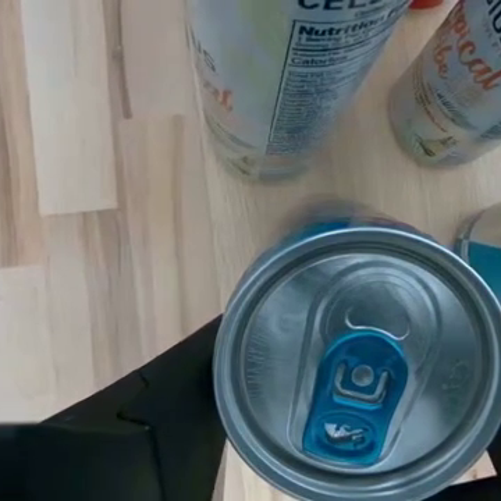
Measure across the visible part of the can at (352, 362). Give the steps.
Actual size: about 5.1 cm
Endpoints: (234, 294), (489, 440)
Apparent size = sqrt((489 - 234)^2 + (440 - 294)^2) = 294 px
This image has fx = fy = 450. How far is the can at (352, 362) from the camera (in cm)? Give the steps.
Depth = focal length * actual size / apparent size = 450 * 5.1 / 294 = 7.8 cm
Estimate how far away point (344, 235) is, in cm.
7.3
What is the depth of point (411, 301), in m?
0.077
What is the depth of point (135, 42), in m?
0.259
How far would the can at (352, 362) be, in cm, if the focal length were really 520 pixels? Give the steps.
Depth = focal length * actual size / apparent size = 520 * 5.1 / 294 = 9.0 cm
